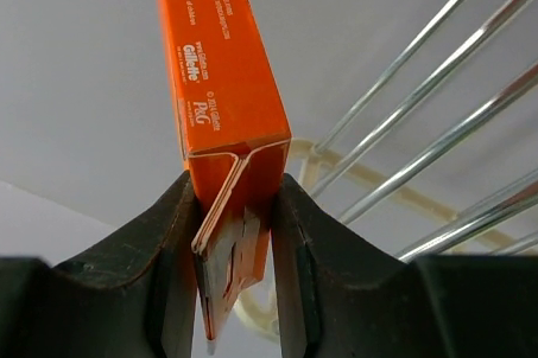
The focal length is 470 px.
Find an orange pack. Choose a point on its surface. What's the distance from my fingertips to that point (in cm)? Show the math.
Where the fingertips would meet: at (229, 175), depth ≈ 14.9 cm
Orange pack: at (234, 135), depth ≈ 9.9 cm
Forward = object depth - fingertip depth = 9.9 - 14.9 = -5.0 cm
Right of the fingertips ≈ 0.2 cm
Down from the fingertips ≈ -1.5 cm
Total distance = √(forward² + right² + down²) = √((-5.0)² + 0.2² + (-1.5)²) = 5.2 cm
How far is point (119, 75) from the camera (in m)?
0.499
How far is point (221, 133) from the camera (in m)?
0.099
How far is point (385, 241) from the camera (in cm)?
60.3
